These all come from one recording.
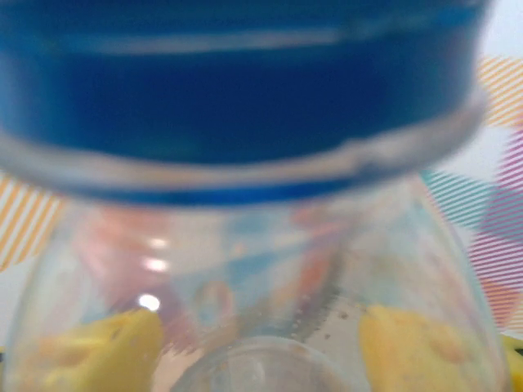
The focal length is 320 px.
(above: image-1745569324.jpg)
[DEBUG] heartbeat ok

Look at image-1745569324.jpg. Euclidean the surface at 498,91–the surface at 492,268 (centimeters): 29.0
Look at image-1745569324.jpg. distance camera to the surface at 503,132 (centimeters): 44.3
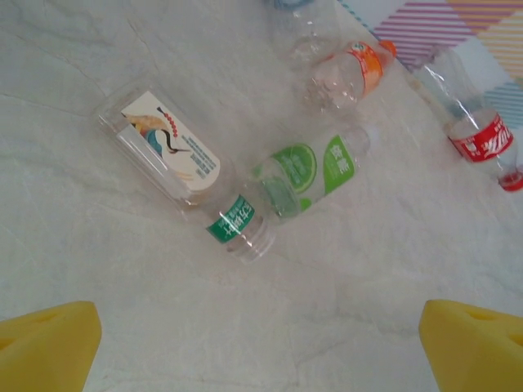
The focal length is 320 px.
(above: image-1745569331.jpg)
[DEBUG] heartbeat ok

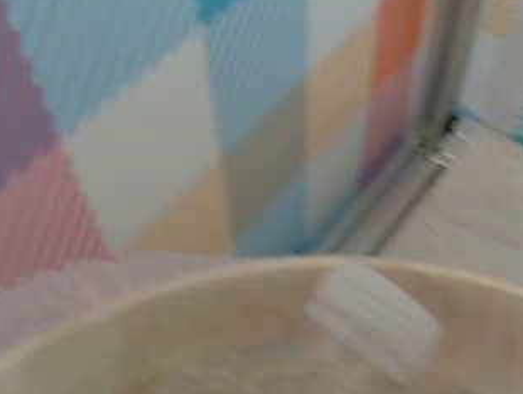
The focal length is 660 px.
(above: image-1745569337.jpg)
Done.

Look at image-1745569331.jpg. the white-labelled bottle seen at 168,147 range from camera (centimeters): 22.1
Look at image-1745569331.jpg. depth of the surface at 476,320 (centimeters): 7.5
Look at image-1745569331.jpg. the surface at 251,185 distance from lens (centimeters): 27.5
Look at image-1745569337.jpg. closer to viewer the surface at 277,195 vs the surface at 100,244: surface at 100,244
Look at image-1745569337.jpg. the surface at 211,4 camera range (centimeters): 32.0
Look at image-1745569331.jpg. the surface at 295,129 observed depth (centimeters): 34.6
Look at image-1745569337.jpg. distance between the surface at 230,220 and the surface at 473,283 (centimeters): 27.1
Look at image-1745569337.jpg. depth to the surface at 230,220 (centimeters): 43.6
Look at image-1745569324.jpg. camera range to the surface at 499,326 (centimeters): 56.7
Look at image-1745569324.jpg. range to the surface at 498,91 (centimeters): 42.8
